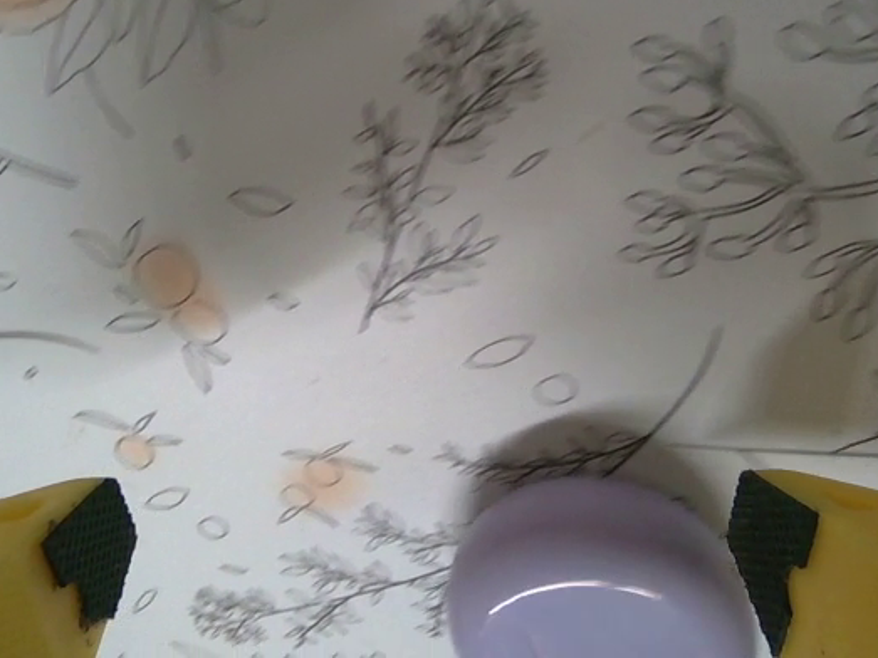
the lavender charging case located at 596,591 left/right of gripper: right
